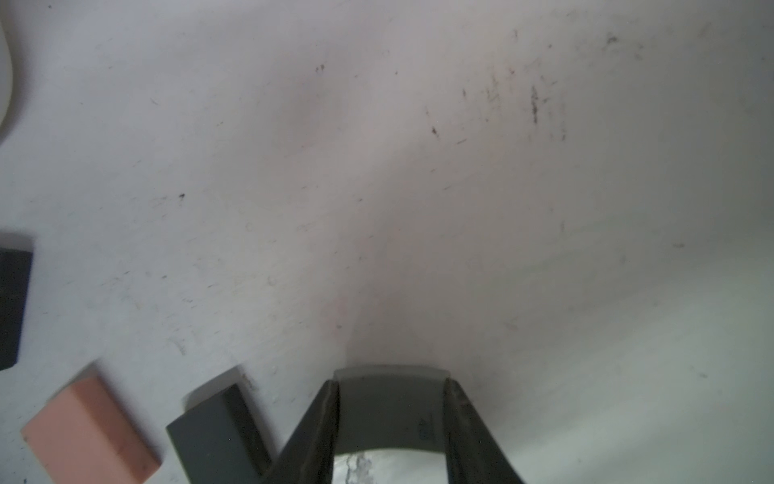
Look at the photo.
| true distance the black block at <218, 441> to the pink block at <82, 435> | 50 mm |
